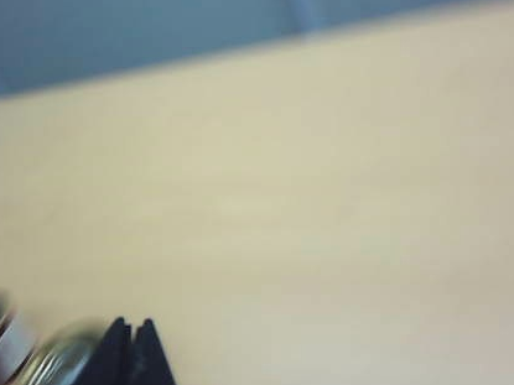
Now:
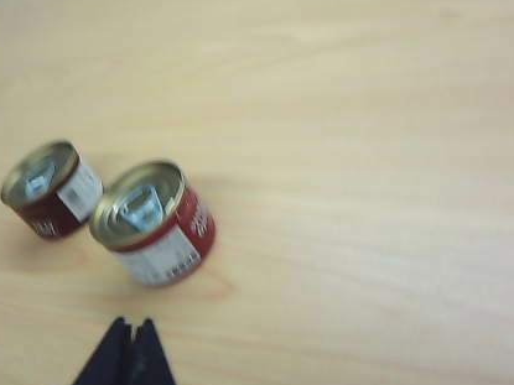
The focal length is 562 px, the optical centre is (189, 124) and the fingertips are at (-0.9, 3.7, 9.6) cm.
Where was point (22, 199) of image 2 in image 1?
out of view
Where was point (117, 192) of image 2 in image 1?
[51, 352]
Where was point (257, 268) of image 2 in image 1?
out of view
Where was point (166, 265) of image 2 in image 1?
out of view
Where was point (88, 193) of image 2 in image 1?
[18, 350]
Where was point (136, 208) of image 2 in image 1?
[70, 371]
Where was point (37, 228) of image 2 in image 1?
out of view
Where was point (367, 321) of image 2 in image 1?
out of view
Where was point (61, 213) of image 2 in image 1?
out of view
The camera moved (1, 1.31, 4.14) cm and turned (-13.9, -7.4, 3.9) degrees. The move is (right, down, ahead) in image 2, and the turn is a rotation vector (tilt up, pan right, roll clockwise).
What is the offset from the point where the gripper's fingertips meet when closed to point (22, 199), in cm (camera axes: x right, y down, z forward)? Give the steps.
Match in image 1: out of view, so can't triangulate
Estimated depth ≈ 33.7 cm
Right of the camera = (x − centre x) × depth ÷ focal length = (22 − 189) × 33.7 ÷ 562 = -10.0 cm
Down from the camera = (y − centre y) × depth ÷ focal length = (199 − 124) × 33.7 ÷ 562 = 4.5 cm
Offset = (right, down, depth) − fingertips = (-10.0, 4.5, 33.7) − (-0.9, 3.7, 9.6) = (-9.1, 0.8, 24.1) cm
Between the fingers? no
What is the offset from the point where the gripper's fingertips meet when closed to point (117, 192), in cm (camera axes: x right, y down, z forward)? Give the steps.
Match in image 1: (51, 352)
Lens distortion: small
With the camera's turn undone = (51, 352) rotated by (13.9, 7.4, -3.9) degrees = (143, 207)
Disparity in x = 143 − 117 = 26 px
Pixels from centre = 143 − 189 = -46 px
Depth = (focal length × move right − pixels from centre × move ahead) ÷ disparity = (562 × 1 − (-46) × 4.14) ÷ 26 = (562 − (-190.44)) ÷ 26 = 752.44 ÷ 26 = 28.9 cm
Right of the camera = (x − centre x) × depth ÷ focal length = (117 − 189) × 28.9 ÷ 562 = -3.7 cm
Down from the camera = (y − centre y) × depth ÷ focal length = (192 − 124) × 28.9 ÷ 562 = 3.5 cm
Offset = (right, down, depth) − fingertips = (-3.7, 3.5, 28.9) − (-0.9, 3.7, 9.6) = (-2.8, -0.2, 19.3) cm
Between the fingers? no
